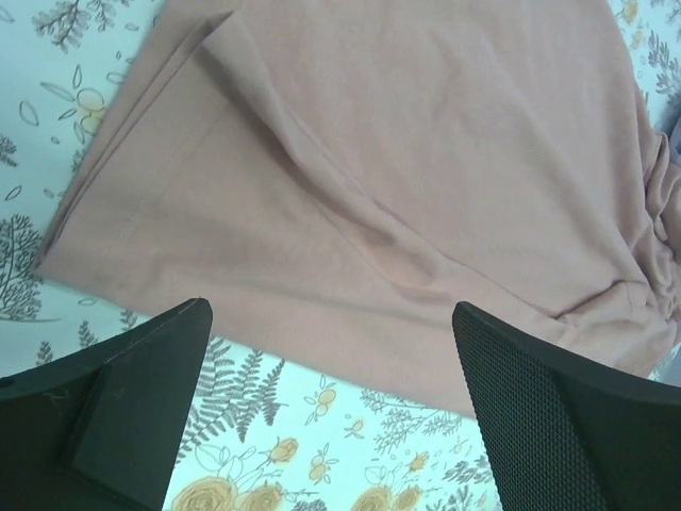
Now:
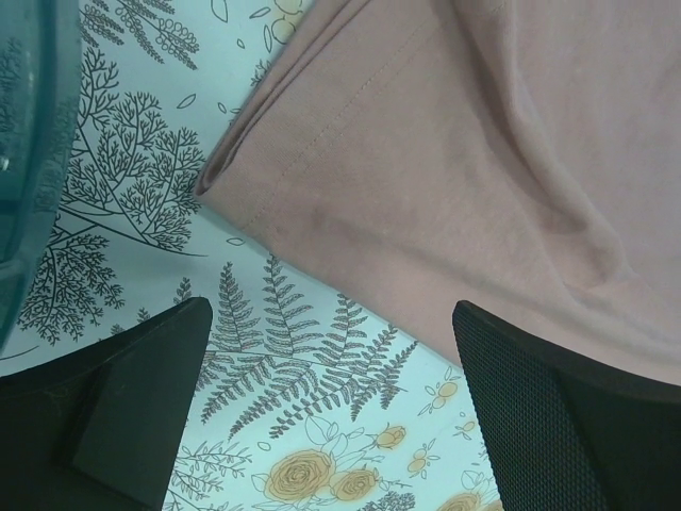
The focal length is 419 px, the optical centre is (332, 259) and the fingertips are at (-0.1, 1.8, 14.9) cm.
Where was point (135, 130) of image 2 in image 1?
out of view
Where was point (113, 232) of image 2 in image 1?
out of view
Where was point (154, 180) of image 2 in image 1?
out of view
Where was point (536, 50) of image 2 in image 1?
[320, 108]
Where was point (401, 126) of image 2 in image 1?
[214, 184]
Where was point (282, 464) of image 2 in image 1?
[182, 497]
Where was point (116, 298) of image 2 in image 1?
out of view
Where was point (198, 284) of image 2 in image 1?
[57, 346]
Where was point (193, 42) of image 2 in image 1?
[9, 144]
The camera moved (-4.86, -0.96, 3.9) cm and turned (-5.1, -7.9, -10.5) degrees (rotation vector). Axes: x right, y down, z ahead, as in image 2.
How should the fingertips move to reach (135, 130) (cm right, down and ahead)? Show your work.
In image 1: out of view, so can't triangulate
Depth ≈ 13.9 cm
Right of the camera = (x - centre x) * depth / focal length = (135 - 332) * 13.9 / 419 = -6.5 cm
Down from the camera = (y - centre y) * depth / focal length = (130 - 259) * 13.9 / 419 = -4.3 cm
Offset = (right, down, depth) - fingertips = (-6.5, -4.3, 13.9) - (-0.1, 1.8, 14.9) = (-6.4, -6.1, -1.0) cm
Is that point where the fingertips would close? no
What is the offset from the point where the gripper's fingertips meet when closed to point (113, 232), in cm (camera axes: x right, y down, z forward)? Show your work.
In image 1: out of view, so can't triangulate
Depth ≈ 15.0 cm
Right of the camera = (x - centre x) * depth / focal length = (113 - 332) * 15.0 / 419 = -7.8 cm
Down from the camera = (y - centre y) * depth / focal length = (232 - 259) * 15.0 / 419 = -1.0 cm
Offset = (right, down, depth) - fingertips = (-7.8, -1.0, 15.0) - (-0.1, 1.8, 14.9) = (-7.7, -2.8, 0.1) cm
Is that point where the fingertips would close? no
